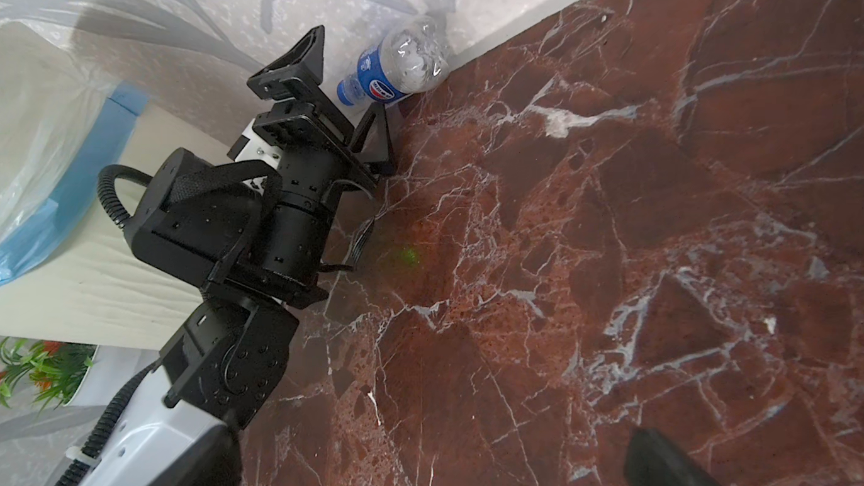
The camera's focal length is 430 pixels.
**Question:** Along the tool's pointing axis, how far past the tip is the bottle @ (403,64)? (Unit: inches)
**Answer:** That'd be 13.6in.

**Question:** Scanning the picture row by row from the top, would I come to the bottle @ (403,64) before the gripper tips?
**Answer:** Yes.

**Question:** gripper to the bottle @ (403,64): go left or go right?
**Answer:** That's left.

